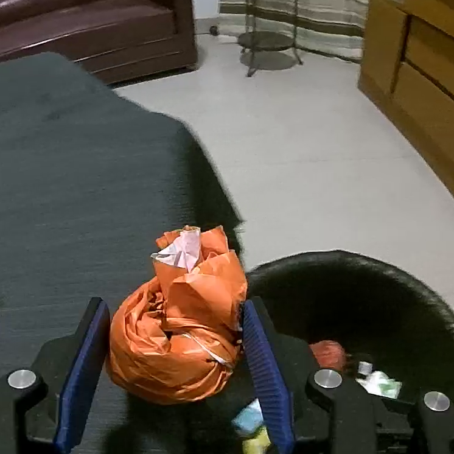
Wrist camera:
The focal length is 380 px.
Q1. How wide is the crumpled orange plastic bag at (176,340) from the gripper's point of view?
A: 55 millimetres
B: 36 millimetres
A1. B

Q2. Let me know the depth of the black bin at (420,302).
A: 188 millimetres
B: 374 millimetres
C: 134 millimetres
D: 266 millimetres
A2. D

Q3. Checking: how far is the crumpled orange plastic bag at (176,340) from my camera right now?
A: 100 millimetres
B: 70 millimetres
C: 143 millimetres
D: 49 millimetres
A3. A

